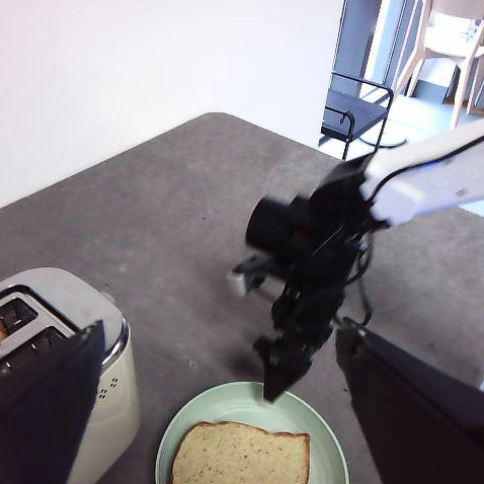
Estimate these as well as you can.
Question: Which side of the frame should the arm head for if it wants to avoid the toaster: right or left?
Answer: right

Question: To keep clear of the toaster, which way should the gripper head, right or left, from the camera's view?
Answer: right

